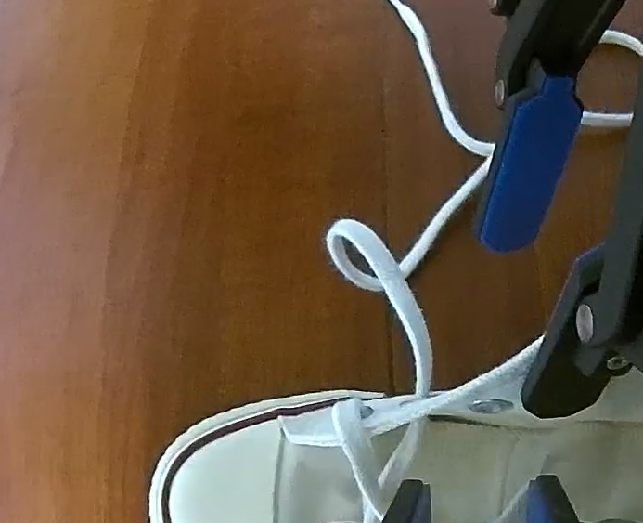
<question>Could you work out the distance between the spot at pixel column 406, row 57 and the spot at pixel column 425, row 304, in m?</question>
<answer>Approximately 0.112 metres.</answer>
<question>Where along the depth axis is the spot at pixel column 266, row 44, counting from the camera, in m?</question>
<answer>0.322 metres from the camera.</answer>
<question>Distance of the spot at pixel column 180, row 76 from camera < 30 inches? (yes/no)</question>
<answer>Yes</answer>
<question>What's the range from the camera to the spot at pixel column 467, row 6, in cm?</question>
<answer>The camera is 29.0 centimetres from the spot at pixel column 467, row 6.</answer>
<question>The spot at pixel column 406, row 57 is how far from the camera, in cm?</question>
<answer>About 29.1 centimetres.</answer>
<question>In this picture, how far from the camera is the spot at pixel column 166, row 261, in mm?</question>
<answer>I'd estimate 297 millimetres.</answer>
